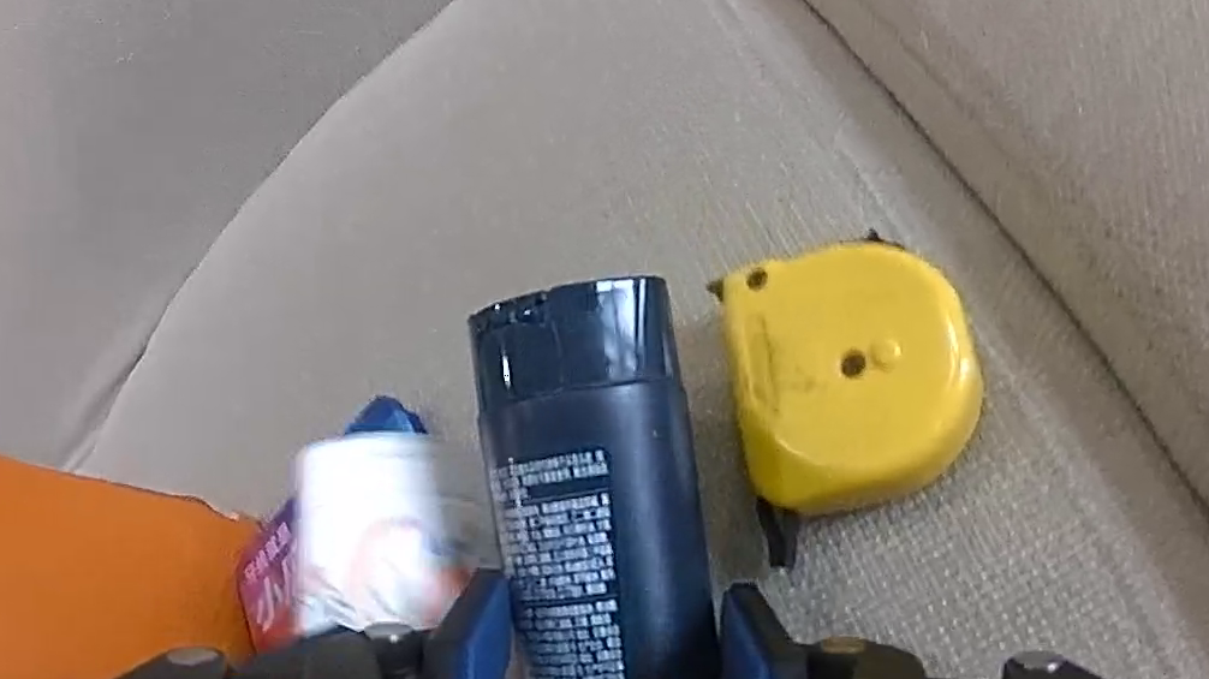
* **width of the tape measure at (850,344):** 0.049 m
